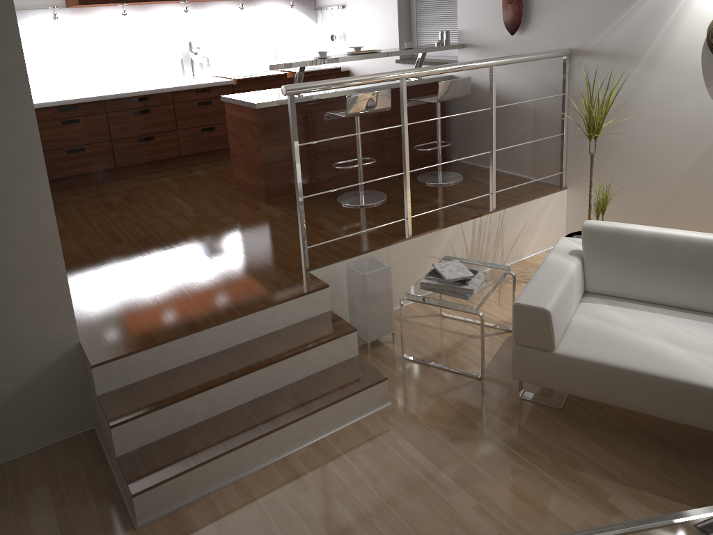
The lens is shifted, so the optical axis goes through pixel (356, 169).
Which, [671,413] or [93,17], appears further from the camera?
[93,17]

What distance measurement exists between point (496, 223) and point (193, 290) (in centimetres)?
213

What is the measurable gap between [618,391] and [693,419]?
0.28 m

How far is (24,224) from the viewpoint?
2.61 meters

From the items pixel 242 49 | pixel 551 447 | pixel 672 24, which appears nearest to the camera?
pixel 551 447

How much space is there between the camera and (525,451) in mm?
2608

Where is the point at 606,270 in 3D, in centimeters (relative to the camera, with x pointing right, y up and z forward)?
(126, -50, 306)

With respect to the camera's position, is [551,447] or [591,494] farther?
[551,447]

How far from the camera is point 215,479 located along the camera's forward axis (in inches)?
98.1

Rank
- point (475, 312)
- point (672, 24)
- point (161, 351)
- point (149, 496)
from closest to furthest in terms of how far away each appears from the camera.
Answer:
point (149, 496)
point (161, 351)
point (475, 312)
point (672, 24)

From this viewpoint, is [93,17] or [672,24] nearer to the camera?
[672,24]

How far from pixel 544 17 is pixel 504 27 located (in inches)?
15.7

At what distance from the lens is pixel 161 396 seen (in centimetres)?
263

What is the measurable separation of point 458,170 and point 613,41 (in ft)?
5.62

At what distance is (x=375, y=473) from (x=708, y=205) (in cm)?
267

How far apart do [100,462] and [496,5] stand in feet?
13.5

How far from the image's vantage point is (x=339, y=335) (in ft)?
9.98

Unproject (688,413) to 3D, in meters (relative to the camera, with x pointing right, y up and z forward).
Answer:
(1.31, -0.96, 2.41)

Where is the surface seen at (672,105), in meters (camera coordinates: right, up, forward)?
(2.01, 0.41, 3.87)

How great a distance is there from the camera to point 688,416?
241cm

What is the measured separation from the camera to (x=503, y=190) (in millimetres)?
4313

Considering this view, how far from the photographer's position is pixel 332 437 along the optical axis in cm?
276

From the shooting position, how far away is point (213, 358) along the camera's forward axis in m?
2.90
